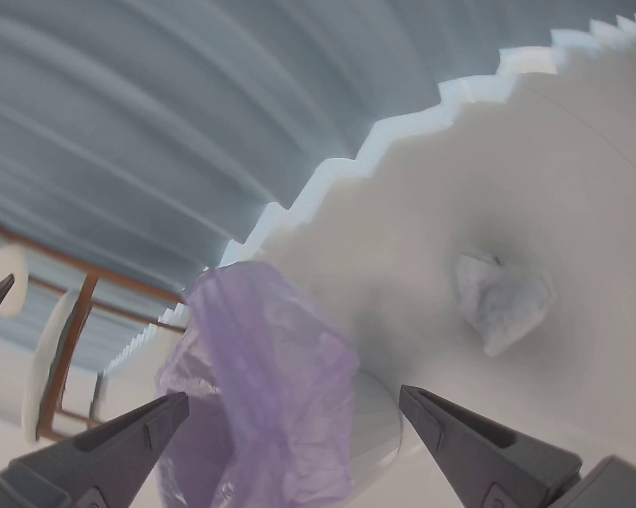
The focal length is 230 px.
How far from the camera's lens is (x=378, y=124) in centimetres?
55.2

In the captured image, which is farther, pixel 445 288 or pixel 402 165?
pixel 402 165

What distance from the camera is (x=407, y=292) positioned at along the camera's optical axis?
34.8 centimetres

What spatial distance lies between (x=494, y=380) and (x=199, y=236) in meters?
0.81

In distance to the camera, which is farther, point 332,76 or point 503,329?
point 332,76

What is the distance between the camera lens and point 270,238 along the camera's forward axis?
0.69 m

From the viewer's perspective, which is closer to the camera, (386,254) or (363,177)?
(386,254)

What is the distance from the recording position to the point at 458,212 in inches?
13.89

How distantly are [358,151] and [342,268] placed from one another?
0.951ft

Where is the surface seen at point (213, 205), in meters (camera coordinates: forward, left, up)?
(0.603, 0.290, 0.142)

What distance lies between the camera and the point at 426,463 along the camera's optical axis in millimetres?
203

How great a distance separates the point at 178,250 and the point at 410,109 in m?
0.77

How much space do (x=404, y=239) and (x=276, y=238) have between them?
15.25 inches

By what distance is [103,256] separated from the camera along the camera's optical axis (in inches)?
24.19

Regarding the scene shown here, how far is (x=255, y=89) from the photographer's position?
455 mm

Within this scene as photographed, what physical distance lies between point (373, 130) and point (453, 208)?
0.32 metres

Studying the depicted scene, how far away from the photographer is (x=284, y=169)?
22.49 inches

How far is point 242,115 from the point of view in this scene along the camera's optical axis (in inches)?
18.48

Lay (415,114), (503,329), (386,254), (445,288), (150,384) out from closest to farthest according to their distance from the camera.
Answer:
(503,329) → (445,288) → (386,254) → (415,114) → (150,384)

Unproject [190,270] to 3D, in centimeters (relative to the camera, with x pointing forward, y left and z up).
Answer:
(82.3, 49.9, -5.5)

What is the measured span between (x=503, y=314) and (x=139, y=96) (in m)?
0.67

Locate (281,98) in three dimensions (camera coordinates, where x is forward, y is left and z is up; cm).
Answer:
(46.4, 7.5, 35.1)

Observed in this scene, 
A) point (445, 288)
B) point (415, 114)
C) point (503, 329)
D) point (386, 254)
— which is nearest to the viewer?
point (503, 329)
